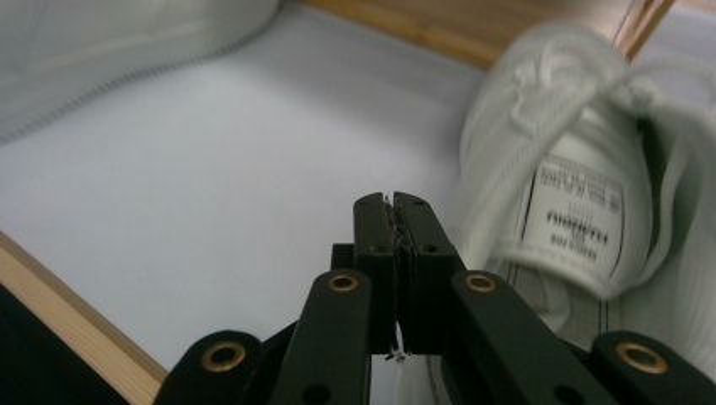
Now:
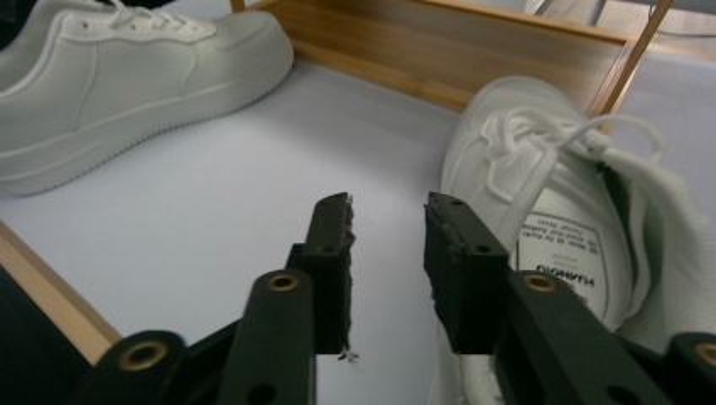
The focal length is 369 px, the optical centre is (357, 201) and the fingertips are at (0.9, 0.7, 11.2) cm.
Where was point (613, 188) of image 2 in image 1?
[650, 148]
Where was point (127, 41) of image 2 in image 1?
out of view
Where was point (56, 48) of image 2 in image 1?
out of view
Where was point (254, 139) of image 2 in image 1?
[237, 89]
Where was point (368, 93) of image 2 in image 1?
[366, 40]
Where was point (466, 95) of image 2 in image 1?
[476, 45]
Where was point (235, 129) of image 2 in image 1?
[214, 77]
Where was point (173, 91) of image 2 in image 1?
[138, 28]
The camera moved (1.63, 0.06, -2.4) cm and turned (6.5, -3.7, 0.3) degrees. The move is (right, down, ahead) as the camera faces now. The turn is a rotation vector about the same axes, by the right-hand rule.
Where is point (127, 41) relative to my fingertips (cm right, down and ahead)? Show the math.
Same point in image 1: out of view, so can't triangulate
Estimated depth ≈ 26.9 cm
Right of the camera ≈ -17.0 cm
Down from the camera ≈ -11.9 cm
From the fingertips = (right, down, depth) − fingertips = (-17.0, -11.9, 26.9) − (0.9, 0.7, 11.2) = (-17.9, -12.6, 15.7) cm
Is that point where the fingertips would close? no
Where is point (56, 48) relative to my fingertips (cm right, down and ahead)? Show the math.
Same point in image 1: out of view, so can't triangulate
Estimated depth ≈ 24.3 cm
Right of the camera ≈ -20.0 cm
Down from the camera ≈ -10.3 cm
From the fingertips = (right, down, depth) − fingertips = (-20.0, -10.3, 24.3) − (0.9, 0.7, 11.2) = (-20.9, -11.0, 13.1) cm
Is that point where the fingertips would close? no
